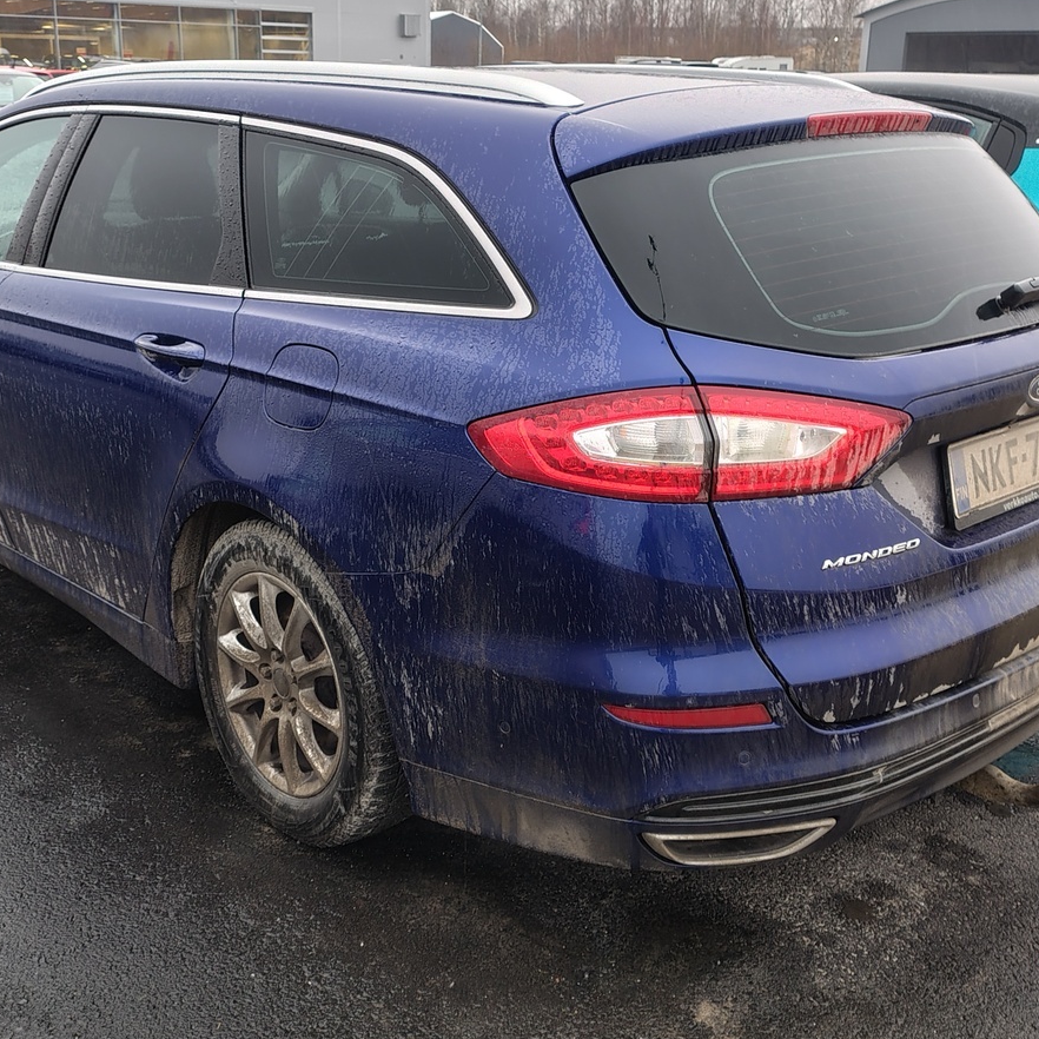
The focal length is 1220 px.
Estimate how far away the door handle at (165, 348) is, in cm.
239.0
